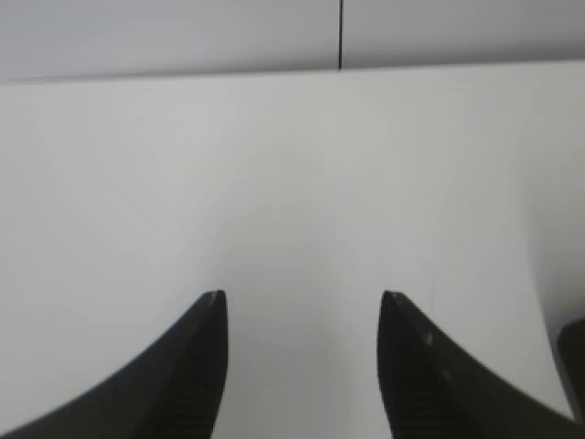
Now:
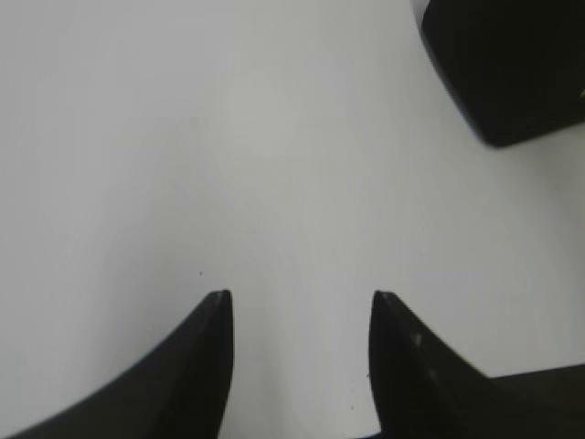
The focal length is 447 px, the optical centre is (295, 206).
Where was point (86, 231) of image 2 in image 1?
out of view
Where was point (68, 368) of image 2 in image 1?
out of view
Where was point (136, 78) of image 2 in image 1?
out of view
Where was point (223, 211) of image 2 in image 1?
out of view
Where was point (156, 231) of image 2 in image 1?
out of view
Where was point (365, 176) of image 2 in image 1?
out of view
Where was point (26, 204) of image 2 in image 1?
out of view
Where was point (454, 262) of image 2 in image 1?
out of view
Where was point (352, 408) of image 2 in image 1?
out of view
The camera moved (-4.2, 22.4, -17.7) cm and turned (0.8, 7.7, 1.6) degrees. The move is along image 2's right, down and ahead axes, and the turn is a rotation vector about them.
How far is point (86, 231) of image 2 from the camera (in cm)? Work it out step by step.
Same point in image 1: out of view, so can't triangulate
Depth by eye ≈ 30.6 cm
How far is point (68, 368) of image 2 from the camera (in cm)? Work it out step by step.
Same point in image 1: out of view, so can't triangulate
Depth by eye ≈ 26.5 cm
